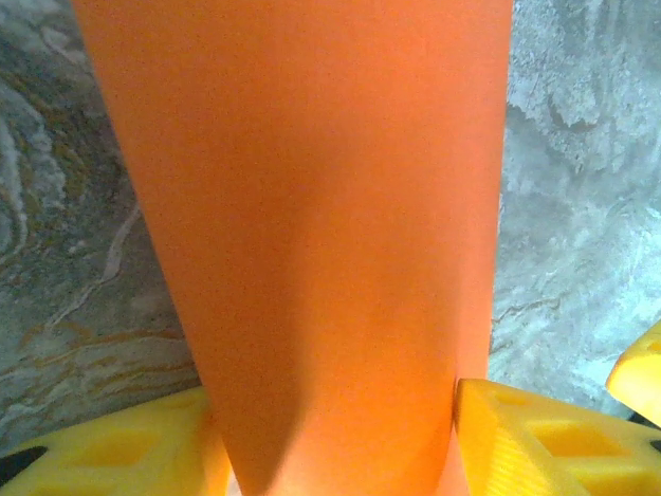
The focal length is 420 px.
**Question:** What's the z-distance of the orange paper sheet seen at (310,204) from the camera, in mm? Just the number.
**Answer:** 78

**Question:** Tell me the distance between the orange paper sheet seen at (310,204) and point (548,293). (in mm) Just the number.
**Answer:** 143

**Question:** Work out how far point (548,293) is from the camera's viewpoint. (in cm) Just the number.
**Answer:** 17.8

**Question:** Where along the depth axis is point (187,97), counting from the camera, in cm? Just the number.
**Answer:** 6.6

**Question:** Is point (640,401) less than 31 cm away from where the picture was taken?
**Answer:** yes

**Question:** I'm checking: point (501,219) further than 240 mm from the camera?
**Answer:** no

